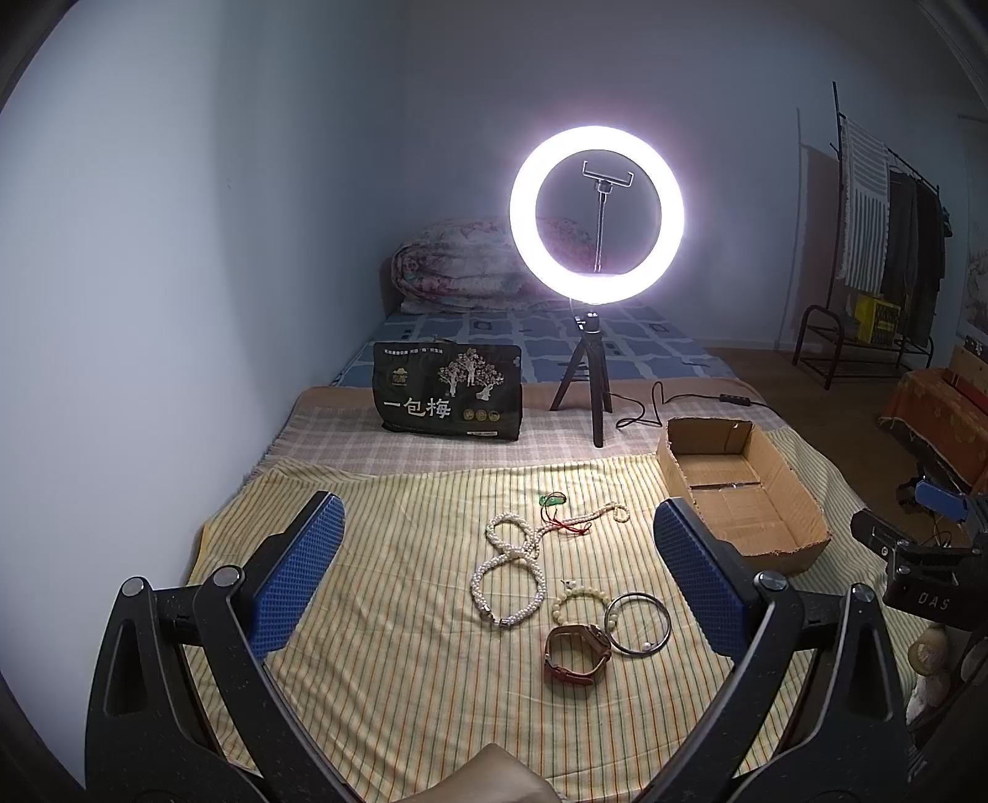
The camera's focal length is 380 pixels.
Is it a mistake to try to cover the brown leather watch with a cloth cut exactly to the outline of the black printed bag located at (430, 388)?

No

If the ratio of the length of the black printed bag located at (430, 388) to the length of the brown leather watch were reported as greater than 1, would that be an error?

No

